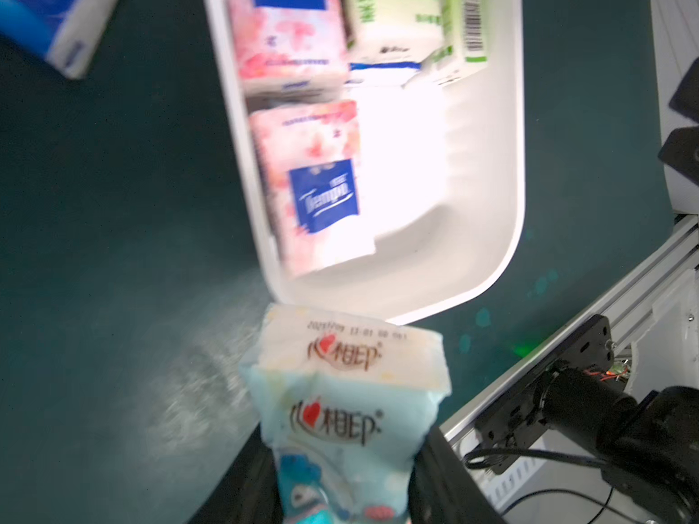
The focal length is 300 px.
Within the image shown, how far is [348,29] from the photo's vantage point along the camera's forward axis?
0.455 feet

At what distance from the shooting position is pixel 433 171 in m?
0.23

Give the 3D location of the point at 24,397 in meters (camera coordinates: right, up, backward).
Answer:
(-0.175, -0.069, -0.163)

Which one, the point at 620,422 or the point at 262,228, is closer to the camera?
the point at 262,228

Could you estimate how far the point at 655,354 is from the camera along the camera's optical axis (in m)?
0.40

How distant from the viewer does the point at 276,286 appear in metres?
0.14

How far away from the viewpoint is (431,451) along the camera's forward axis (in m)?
0.07

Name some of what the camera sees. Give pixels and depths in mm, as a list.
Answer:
- blue packet [341,396]: 68 mm

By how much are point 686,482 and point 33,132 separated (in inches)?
17.23

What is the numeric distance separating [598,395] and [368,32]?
32.9cm

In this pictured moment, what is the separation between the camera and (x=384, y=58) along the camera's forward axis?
0.16 metres

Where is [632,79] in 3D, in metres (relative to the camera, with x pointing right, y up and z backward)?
(0.284, 0.172, -0.299)

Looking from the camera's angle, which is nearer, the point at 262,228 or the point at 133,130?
the point at 262,228

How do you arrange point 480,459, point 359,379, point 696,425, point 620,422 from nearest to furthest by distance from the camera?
point 359,379 → point 696,425 → point 620,422 → point 480,459

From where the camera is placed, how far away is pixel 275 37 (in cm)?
12.4

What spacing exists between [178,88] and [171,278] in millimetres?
101

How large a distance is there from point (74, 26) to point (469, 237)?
25.3 cm

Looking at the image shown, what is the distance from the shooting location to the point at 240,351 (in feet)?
0.66
